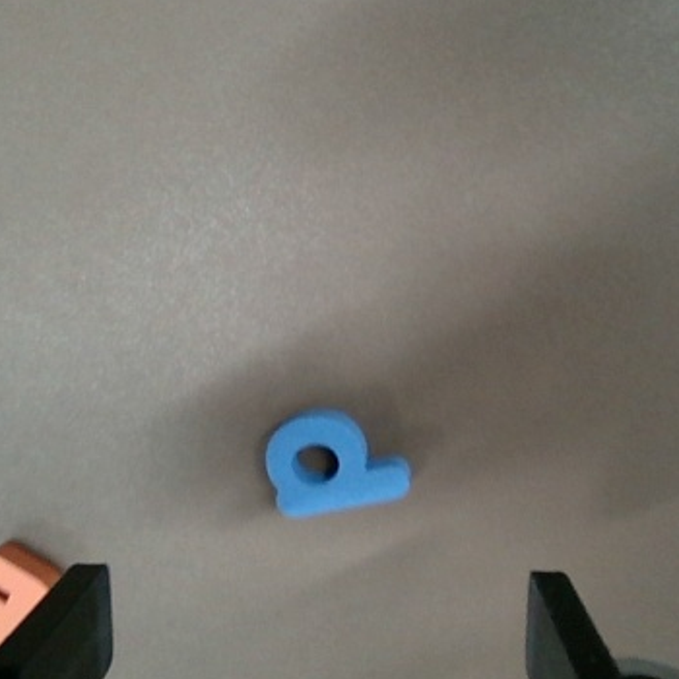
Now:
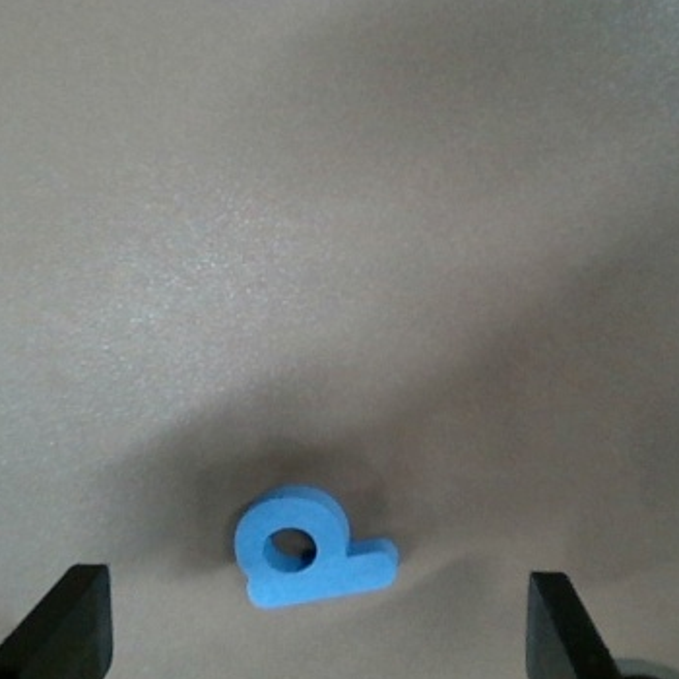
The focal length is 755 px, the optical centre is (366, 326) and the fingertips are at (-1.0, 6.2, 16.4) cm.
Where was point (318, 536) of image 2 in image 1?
[340, 451]
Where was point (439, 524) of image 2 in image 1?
[449, 443]
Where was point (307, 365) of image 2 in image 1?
[331, 300]
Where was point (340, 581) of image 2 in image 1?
[360, 492]
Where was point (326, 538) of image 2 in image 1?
[347, 453]
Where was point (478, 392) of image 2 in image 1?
[483, 325]
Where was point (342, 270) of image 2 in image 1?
[363, 215]
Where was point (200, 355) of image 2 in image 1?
[235, 291]
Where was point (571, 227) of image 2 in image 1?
[567, 177]
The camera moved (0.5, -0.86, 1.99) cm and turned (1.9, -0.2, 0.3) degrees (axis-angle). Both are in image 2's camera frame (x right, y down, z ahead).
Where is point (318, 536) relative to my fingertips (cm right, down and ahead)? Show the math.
Same point in image 1: (340, 451)
Lens distortion: small
With the camera's turn undone = (340, 451) rotated by (-1.9, 0.2, -0.3) degrees = (343, 477)
Shift in y = 477 - 536 = -59 px
Pixels from centre = 477 - 326 = 151 px
Depth = (focal length * move down - pixels from centre * move ahead) / shift = (755 * (-0.86) - 151 * 1.99) / (-59) = (-649.3 - 300.49) / (-59) = -949.79 / (-59) = 16.1 cm
Right of the camera = (x - centre x) * depth / focal length = (318 - 366) * 16.1 / 755 = -1.0 cm
Down from the camera = (y - centre y) * depth / focal length = (536 - 326) * 16.1 / 755 = 4.5 cm
From the fingertips = (right, down, depth) - fingertips = (-1.0, 4.5, 16.1) - (-1.0, 6.2, 16.4) = (0.0, -1.7, -0.3) cm
Would closing now pinch that exact spot? maybe
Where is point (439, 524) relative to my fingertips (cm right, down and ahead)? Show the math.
Same point in image 1: (449, 443)
Lens distortion: small
With the camera's turn undone = (449, 443) rotated by (-1.9, 0.2, -0.3) degrees = (453, 468)
Shift in y = 468 - 524 = -56 px
Pixels from centre = 468 - 326 = 142 px
Depth = (focal length * move down - pixels from centre * move ahead) / shift = (755 * (-0.86) - 142 * 1.99) / (-56) = (-649.3 - 282.58) / (-56) = -931.88 / (-56) = 16.6 cm
Right of the camera = (x - centre x) * depth / focal length = (439 - 366) * 16.6 / 755 = 1.6 cm
Down from the camera = (y - centre y) * depth / focal length = (524 - 326) * 16.6 / 755 = 4.4 cm
From the fingertips = (right, down, depth) - fingertips = (1.6, 4.4, 16.6) - (-1.0, 6.2, 16.4) = (2.6, -1.8, 0.2) cm
Would closing now pinch that exact spot? maybe
